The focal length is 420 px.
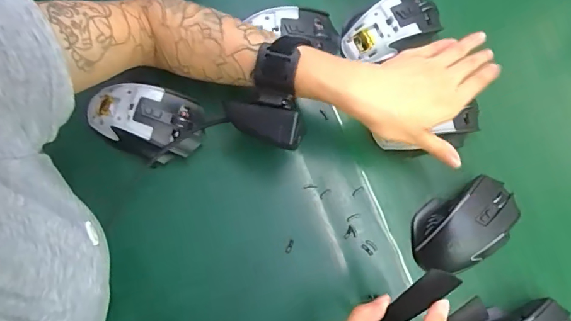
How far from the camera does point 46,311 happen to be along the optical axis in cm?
26.8

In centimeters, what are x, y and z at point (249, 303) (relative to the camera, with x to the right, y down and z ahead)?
(-3.5, 14.1, 41.5)

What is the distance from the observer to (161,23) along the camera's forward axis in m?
0.38

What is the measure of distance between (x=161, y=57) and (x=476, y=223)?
0.34 m

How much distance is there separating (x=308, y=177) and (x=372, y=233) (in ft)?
0.29

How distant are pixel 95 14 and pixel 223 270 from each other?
0.25 m

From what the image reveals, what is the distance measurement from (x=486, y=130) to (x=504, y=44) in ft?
0.60

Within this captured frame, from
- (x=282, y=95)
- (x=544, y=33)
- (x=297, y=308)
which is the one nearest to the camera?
(x=282, y=95)

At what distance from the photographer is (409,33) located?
453mm

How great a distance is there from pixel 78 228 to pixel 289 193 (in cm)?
20.3

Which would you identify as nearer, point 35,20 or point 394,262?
point 35,20

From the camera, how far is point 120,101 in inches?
16.22

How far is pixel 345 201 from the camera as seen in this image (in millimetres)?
439

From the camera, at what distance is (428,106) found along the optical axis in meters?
0.35

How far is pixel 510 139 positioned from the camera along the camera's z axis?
0.84 m

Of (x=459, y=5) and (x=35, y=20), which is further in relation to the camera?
(x=459, y=5)

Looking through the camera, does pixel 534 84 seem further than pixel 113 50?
Yes

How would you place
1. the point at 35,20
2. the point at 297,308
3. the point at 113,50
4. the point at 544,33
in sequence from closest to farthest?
the point at 35,20, the point at 113,50, the point at 297,308, the point at 544,33

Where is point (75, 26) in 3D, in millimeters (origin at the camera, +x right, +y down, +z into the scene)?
(-150, -96, 303)

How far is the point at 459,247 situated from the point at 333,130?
0.19 m

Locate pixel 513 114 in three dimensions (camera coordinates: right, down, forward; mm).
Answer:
(440, -89, 816)

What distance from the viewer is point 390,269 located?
429 millimetres

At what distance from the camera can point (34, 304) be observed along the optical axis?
0.26 metres
